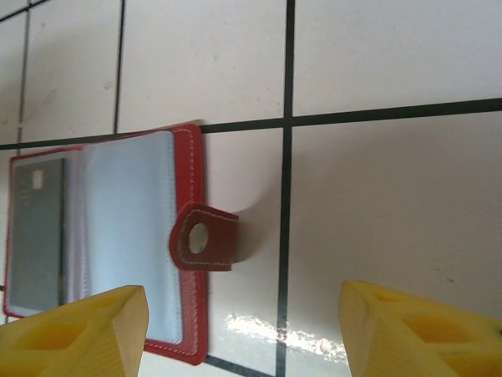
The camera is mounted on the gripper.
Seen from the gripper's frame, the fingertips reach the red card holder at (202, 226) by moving 0.014m left, 0.002m up and 0.035m forward.
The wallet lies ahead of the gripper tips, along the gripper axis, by 0.077m.
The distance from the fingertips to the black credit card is 0.162m.
